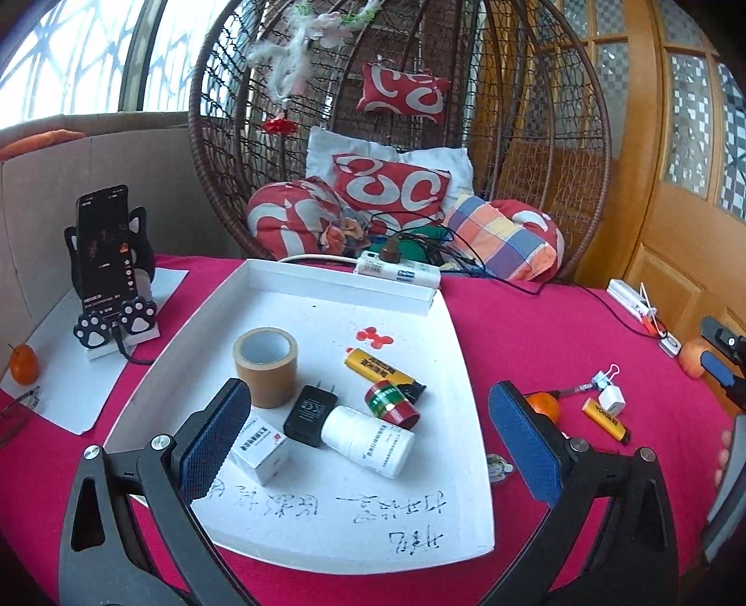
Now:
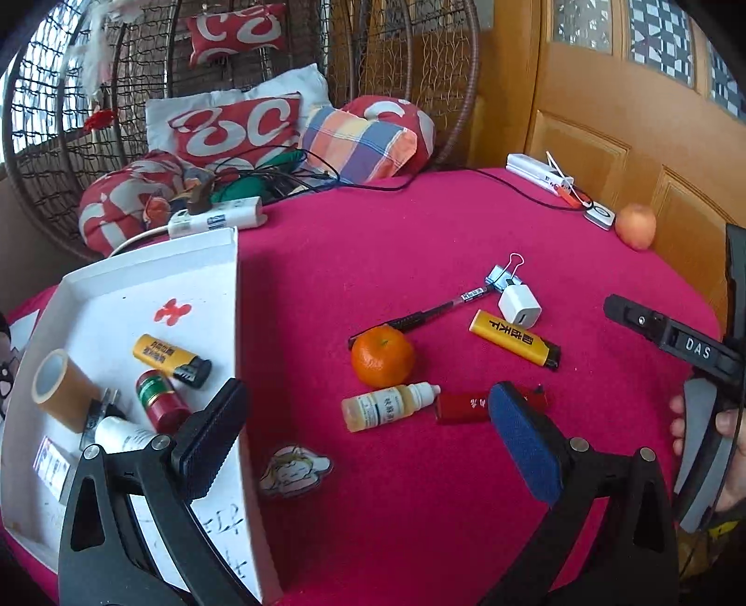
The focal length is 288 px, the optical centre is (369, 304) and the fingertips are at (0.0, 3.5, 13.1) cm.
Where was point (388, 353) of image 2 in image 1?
[550, 409]
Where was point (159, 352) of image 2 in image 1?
[380, 367]
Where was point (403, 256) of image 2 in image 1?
[543, 350]
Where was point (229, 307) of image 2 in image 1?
[430, 352]
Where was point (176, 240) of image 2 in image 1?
[372, 278]
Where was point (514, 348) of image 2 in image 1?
[605, 426]
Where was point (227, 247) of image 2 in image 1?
[423, 303]
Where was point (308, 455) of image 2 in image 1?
[503, 461]
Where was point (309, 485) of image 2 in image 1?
[501, 480]
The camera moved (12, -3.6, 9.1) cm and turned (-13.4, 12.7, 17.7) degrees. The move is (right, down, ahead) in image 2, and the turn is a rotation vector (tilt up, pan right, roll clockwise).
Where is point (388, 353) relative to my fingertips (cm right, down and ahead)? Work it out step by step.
In image 1: (550, 409)
Lens distortion: too large to triangulate
Estimated depth ≈ 17.2 cm
Right of the camera = (x - centre x) * depth / focal length = (388 - 369) * 17.2 / 288 = 1.1 cm
Down from the camera = (y - centre y) * depth / focal length = (353 - 304) * 17.2 / 288 = 2.9 cm
From the fingertips = (right, down, depth) - fingertips = (1.1, 2.9, 17.2) - (0.0, 3.5, 13.1) = (1.1, -0.6, 4.1) cm
Would closing now pinch that exact spot? no
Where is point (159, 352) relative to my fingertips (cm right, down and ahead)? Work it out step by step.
In image 1: (380, 367)
Lens distortion: too large to triangulate
Estimated depth ≈ 17.4 cm
Right of the camera ≈ -15.9 cm
Down from the camera ≈ 3.6 cm
From the fingertips = (right, down, depth) - fingertips = (-15.9, 3.6, 17.4) - (0.0, 3.5, 13.1) = (-15.9, 0.1, 4.3) cm
Would closing now pinch that exact spot? no
